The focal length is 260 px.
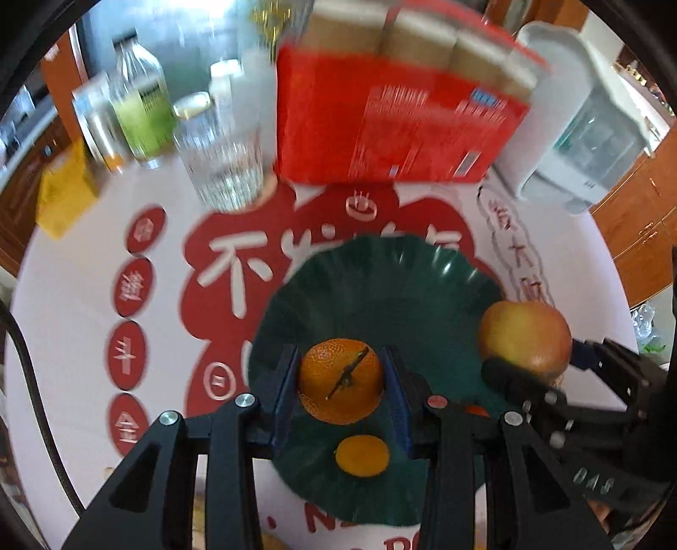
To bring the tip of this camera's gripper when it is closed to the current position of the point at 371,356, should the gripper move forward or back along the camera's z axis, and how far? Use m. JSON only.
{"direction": "back", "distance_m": 0.023}

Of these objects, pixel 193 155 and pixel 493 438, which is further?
pixel 193 155

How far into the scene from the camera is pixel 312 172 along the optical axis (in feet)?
0.802

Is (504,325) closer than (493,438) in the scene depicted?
No

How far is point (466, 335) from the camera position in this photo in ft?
0.691

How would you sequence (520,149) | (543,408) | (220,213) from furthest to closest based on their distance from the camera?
(520,149), (220,213), (543,408)

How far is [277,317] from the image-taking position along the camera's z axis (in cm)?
18.2

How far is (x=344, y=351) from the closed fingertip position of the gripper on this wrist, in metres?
0.025

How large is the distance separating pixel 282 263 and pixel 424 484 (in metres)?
0.226

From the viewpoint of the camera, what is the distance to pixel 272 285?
21.8 centimetres

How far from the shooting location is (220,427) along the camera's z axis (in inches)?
2.48

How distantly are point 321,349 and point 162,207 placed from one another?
0.258m

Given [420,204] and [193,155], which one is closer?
[193,155]

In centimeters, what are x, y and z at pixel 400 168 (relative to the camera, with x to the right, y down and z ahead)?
(6.8, -12.8, 25.5)

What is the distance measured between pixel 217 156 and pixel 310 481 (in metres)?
0.265

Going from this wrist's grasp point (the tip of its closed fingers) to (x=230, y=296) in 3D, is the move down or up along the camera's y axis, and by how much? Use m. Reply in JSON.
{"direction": "up", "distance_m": 0.027}

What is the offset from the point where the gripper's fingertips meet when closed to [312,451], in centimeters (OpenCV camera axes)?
(-1.7, 8.1, 2.7)

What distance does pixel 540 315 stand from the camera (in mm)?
114

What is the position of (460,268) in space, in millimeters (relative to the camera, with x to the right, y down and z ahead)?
(115, -17, 222)

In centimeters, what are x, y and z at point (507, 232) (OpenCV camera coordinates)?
(22.8, -7.2, 28.8)

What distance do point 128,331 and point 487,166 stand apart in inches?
17.89

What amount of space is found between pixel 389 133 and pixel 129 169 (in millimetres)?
353

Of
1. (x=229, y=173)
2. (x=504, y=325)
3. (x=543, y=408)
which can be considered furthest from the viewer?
(x=229, y=173)

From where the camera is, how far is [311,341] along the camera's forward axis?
19.0 cm

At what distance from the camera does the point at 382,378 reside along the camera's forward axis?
0.351 ft

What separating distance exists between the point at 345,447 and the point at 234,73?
369mm

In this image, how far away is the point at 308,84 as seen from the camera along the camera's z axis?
0.151m
